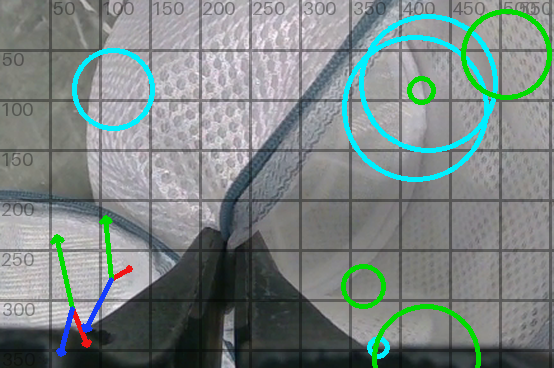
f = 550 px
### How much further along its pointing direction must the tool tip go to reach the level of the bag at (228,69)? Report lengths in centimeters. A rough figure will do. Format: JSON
{"estimate_cm": 3}

